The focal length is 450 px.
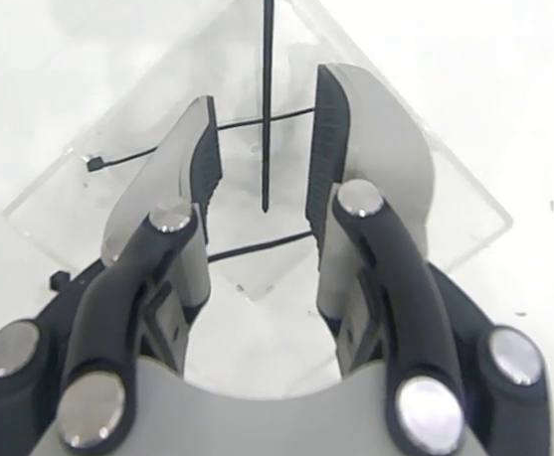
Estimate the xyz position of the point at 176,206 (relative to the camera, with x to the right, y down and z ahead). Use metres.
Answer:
(-0.021, -0.005, 0.093)

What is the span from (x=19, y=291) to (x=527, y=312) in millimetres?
195

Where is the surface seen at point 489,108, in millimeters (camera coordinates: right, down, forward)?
(74, -42, 150)

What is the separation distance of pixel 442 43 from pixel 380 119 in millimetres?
61

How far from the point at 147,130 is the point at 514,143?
12.9 cm

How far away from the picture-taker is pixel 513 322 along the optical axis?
19.7 centimetres

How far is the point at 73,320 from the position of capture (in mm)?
85

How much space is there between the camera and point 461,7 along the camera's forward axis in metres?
0.13

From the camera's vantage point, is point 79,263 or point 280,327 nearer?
point 79,263

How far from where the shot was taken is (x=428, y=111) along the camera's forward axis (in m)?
0.15

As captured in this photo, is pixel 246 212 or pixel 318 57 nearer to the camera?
pixel 318 57

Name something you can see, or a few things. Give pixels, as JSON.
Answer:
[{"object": "small clear plate", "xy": [364, 59]}]

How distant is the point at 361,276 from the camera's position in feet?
0.29

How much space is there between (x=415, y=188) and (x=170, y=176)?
0.05 m

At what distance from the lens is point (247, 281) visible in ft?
0.58

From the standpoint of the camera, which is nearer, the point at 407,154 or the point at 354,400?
the point at 354,400

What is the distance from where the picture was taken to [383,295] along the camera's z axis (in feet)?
0.26

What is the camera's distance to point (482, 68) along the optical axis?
14.2 cm
